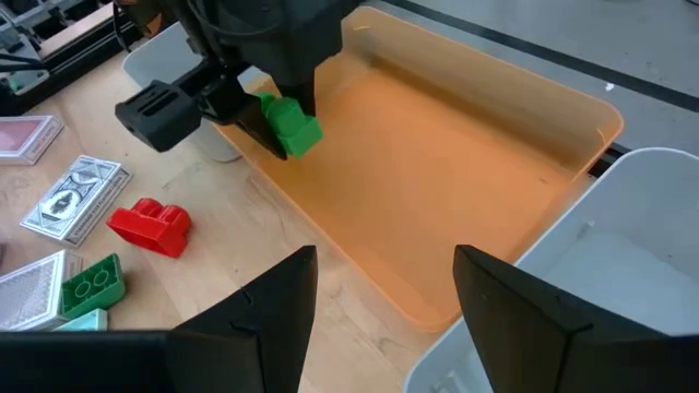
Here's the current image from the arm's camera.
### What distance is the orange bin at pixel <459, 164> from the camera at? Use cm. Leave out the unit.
29.4

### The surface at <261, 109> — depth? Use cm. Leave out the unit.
27.3

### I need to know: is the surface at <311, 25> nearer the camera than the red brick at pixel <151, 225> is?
Yes.

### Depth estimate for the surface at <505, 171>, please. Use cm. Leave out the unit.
28.0

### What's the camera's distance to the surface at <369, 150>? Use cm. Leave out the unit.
32.3

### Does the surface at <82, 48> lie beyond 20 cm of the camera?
Yes.

